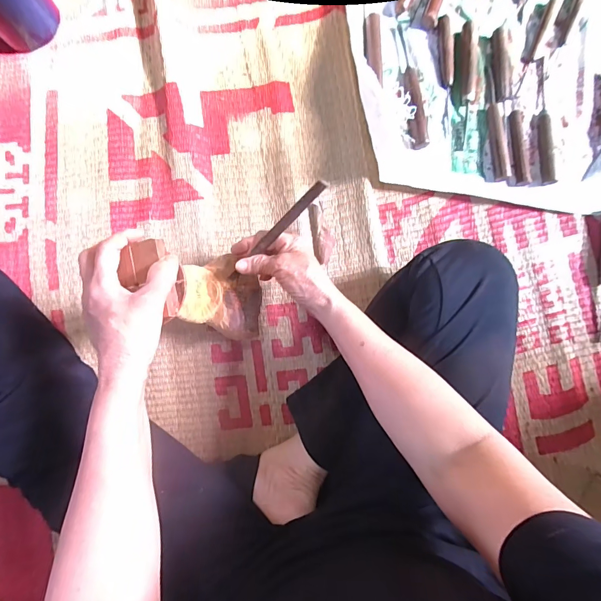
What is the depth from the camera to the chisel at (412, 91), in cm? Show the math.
Edge pixels: (401, 23), (416, 149)
True span parallel to the image plane ≈ 18.2 cm
Span in pixels = √((416 − 401)² + (149 − 23)²) = 127 px
Focal length ≈ 360 px
Depth = focal length × true span ÷ span in pixels = 360 × 18.2 ÷ 127 = 51.6 cm
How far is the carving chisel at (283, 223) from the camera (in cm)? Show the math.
Edge pixels: (324, 181), (253, 255)
True span parallel to the image plane ≈ 12.0 cm
Span in pixels = √((324 − 253)² + (255 − 181)²) = 103 px
Depth = focal length × true span ÷ span in pixels = 360 × 12.0 ÷ 103 = 41.9 cm
